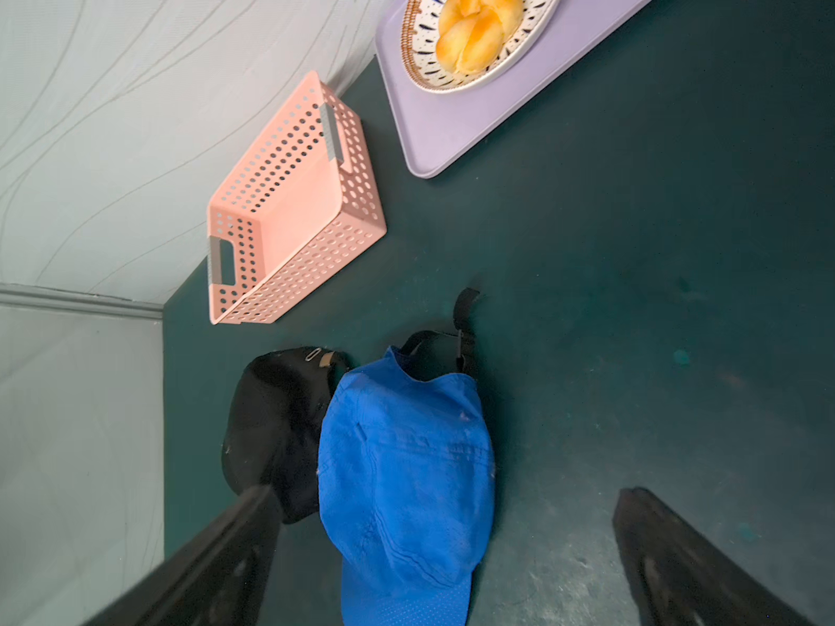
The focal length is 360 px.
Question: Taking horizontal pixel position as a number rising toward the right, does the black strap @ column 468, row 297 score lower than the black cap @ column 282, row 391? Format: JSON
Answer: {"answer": "no"}

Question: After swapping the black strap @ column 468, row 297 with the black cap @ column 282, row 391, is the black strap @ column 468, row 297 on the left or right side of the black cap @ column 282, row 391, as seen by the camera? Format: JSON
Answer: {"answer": "left"}

